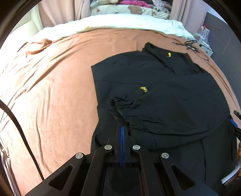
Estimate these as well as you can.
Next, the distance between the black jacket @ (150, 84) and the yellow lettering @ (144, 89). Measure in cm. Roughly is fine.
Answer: 3 cm
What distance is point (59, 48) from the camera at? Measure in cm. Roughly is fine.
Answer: 37 cm
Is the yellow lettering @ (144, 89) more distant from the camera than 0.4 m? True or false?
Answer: false
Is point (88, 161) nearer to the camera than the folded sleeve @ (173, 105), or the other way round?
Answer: point (88, 161)
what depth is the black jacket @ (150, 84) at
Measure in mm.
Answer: 215 mm
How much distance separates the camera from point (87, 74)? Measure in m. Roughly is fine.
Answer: 0.26 m
